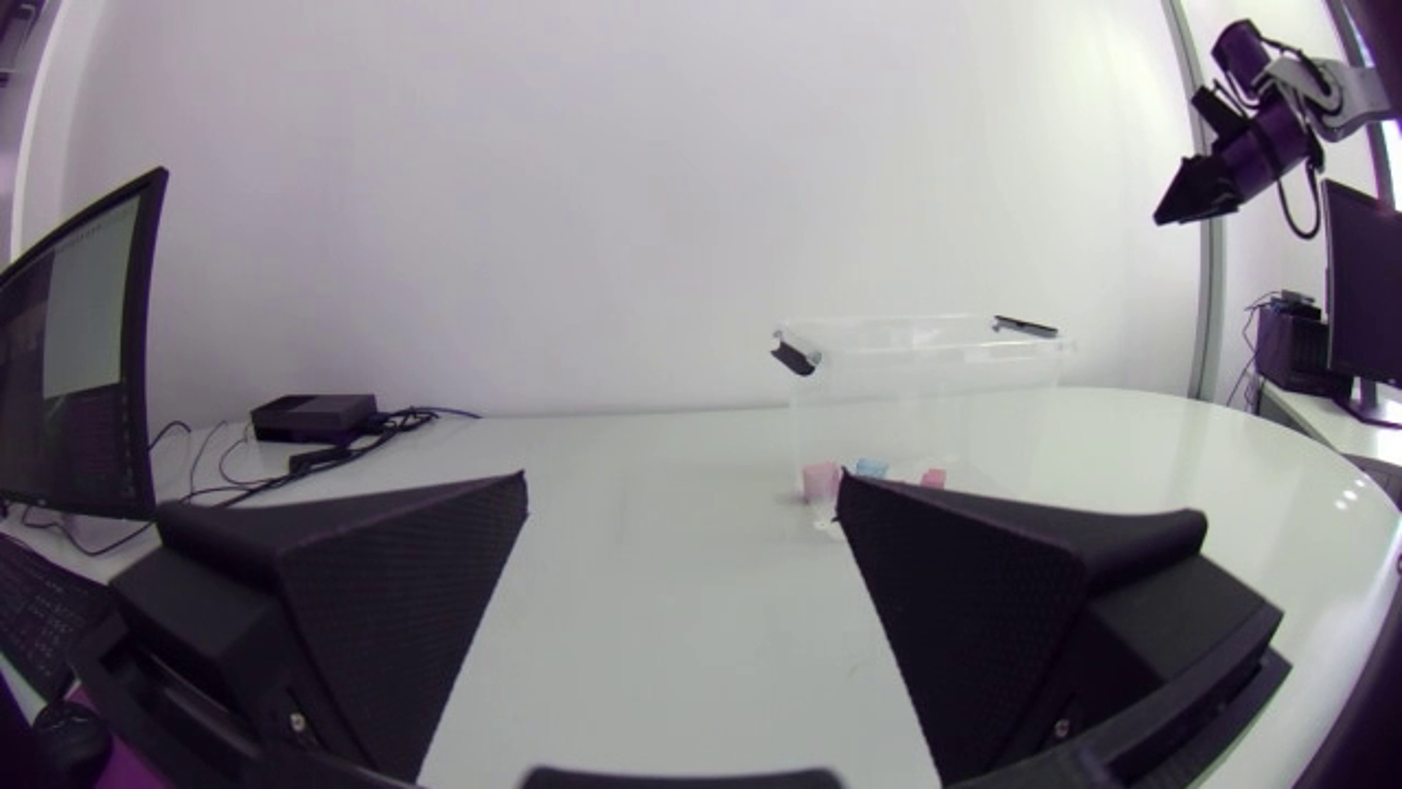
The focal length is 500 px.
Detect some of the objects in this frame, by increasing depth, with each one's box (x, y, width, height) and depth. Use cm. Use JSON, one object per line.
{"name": "clear plastic storage box", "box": [773, 316, 300, 206], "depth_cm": 38.1}
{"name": "pink block", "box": [802, 462, 39, 40], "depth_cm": 42.2}
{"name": "black cable", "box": [217, 408, 221, 100], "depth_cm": 74.2}

